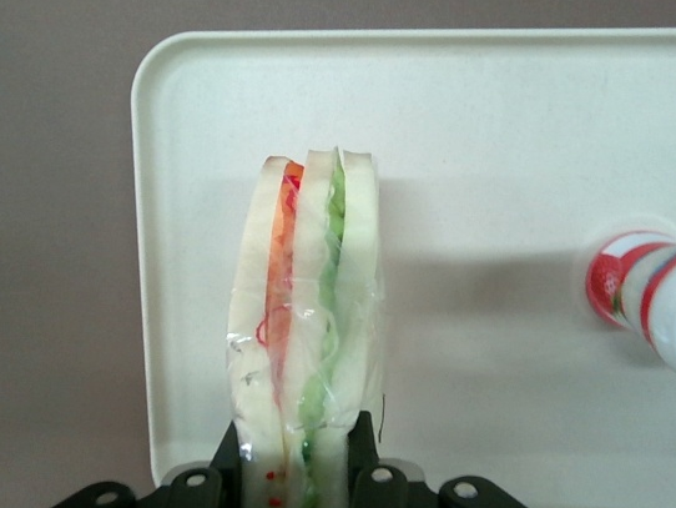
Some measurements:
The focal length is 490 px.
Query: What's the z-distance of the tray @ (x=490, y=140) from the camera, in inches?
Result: 9.6 in
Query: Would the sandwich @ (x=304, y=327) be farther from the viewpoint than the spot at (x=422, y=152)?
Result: No
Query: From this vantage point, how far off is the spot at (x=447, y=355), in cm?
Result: 26.2 cm
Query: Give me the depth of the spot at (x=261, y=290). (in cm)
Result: 14.9 cm
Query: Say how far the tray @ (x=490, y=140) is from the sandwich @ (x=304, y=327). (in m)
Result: 0.154 m
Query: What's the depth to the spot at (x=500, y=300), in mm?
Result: 256 mm
